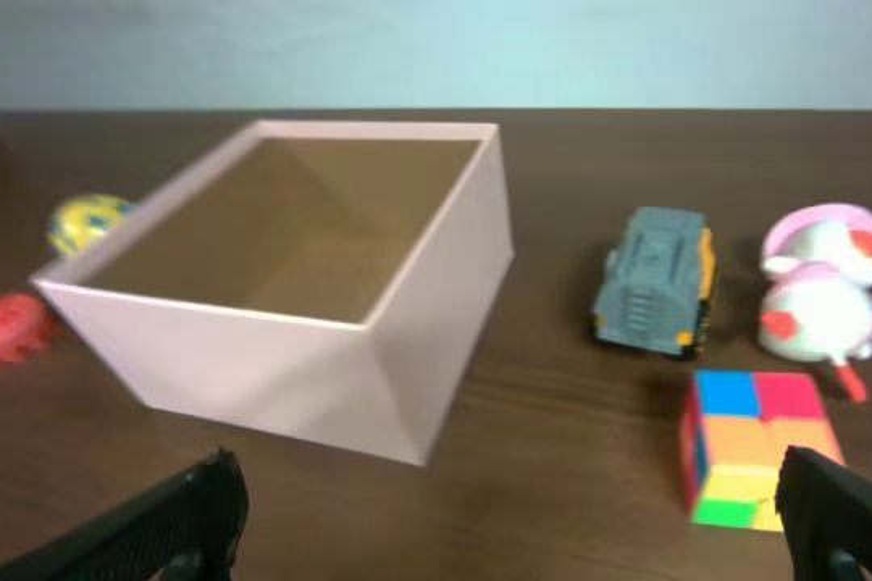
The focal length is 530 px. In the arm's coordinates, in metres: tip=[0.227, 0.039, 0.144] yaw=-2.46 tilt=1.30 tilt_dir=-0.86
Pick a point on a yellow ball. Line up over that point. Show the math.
Yellow ball: at (92, 212)
Going straight down, the gripper lands: below the image
Error right in the image ~ -0.327 m
Error up in the image ~ 0.289 m
Image right, in the arm's axes = (cos(yaw), sin(yaw)) = (cos(-2.46), sin(-2.46)) = (-0.777, -0.630)
Image up, in the arm's axes = (-sin(yaw), cos(yaw)) = (0.630, -0.777)
Move = error right * image right + error up * image up = -0.327 * (-0.777, -0.630) + 0.289 * (0.630, -0.777) = (0.436, -0.019) m
New position = tip + move = (0.227, 0.039) + (0.436, -0.019) = (0.663, 0.020) m
Length of the move = sqrt(0.436**2 + (-0.019)**2) = 0.436 m
Already lined up (within 0.02 m)? 0.436 >= 0.02, so no
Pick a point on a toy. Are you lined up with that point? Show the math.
Toy: at (659, 267)
Going straight down, the gripper lands: below the image
Error right in the image ~ 0.071 m
Error up in the image ~ 0.161 m
Image right, in the arm's axes = (cos(yaw), sin(yaw)) = (cos(-2.46), sin(-2.46)) = (-0.777, -0.630)
Image up, in the arm's axes = (-sin(yaw), cos(yaw)) = (0.630, -0.777)
Move = error right * image right + error up * image up = 0.071 * (-0.777, -0.630) + 0.161 * (0.630, -0.777) = (0.046, -0.170) m
New position = tip + move = (0.227, 0.039) + (0.046, -0.170) = (0.273, -0.131) m
Length of the move = sqrt(0.046**2 + (-0.170)**2) = 0.176 m
Lined up (within 0.02 m)? 0.176 >= 0.02, so no
